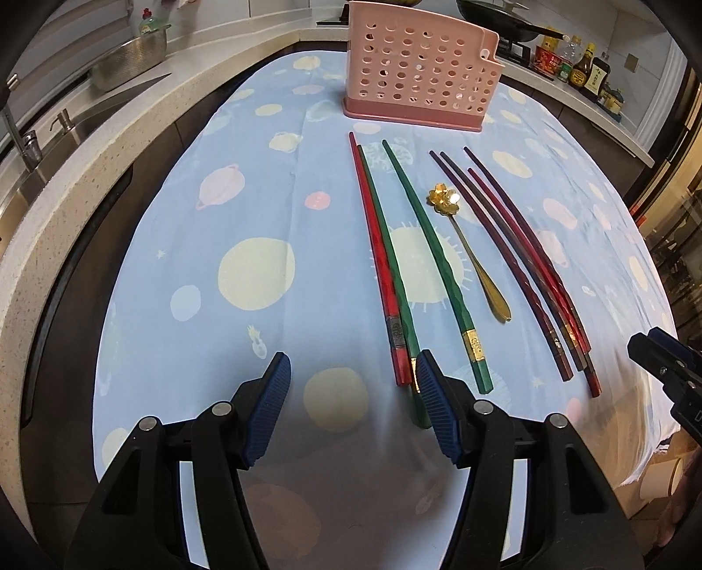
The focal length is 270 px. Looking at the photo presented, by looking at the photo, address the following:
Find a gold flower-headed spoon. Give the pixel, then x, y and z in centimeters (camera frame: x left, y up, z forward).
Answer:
(469, 250), at (-8.7, 2.5, 18.5)

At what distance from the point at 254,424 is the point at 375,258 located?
126 mm

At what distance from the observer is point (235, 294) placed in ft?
0.509

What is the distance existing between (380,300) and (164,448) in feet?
0.441

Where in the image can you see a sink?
(26, 175)

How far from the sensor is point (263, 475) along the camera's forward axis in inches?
4.22

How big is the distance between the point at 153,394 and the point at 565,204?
418 mm

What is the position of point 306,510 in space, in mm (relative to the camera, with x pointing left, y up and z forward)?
(23, -114, 100)

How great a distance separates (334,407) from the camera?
0.423 ft

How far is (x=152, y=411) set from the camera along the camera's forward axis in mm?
115

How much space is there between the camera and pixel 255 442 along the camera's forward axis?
7.0 cm

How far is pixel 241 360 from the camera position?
0.137 m

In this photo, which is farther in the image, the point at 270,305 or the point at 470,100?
the point at 470,100

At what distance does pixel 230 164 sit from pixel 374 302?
18.3 centimetres

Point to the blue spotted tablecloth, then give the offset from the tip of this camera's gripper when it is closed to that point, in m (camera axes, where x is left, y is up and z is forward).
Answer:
(246, 184), offset (0.087, 0.117, 0.071)

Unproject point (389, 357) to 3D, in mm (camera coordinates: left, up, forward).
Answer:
(-21, -40, 144)

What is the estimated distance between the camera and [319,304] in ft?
0.513

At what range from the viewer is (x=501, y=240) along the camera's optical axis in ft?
0.623

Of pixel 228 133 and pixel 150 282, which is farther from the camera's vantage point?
pixel 228 133

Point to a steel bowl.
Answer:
(131,61)

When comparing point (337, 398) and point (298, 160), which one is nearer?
point (337, 398)
